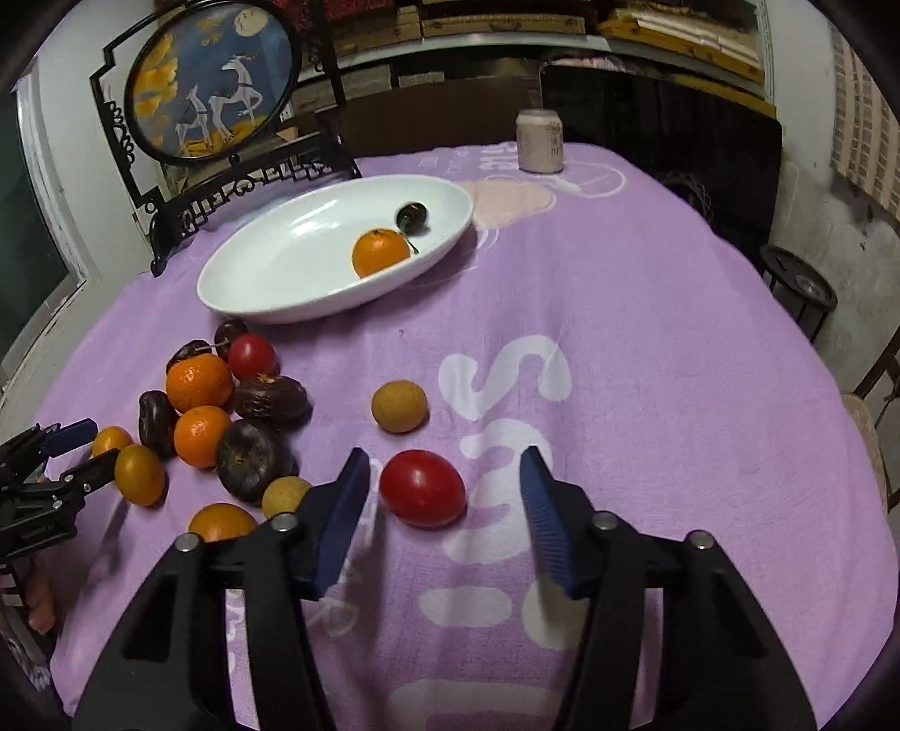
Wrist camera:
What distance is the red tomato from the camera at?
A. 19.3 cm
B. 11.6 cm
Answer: B.
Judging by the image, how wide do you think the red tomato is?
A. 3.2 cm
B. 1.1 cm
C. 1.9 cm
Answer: A.
